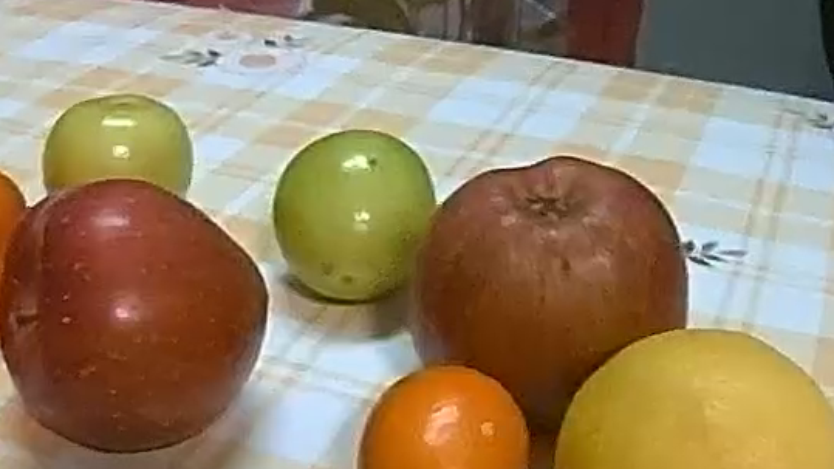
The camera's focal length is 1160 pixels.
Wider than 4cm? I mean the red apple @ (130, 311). yes
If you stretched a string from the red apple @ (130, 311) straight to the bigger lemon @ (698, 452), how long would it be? 11.8cm
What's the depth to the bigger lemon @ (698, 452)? 18.5cm
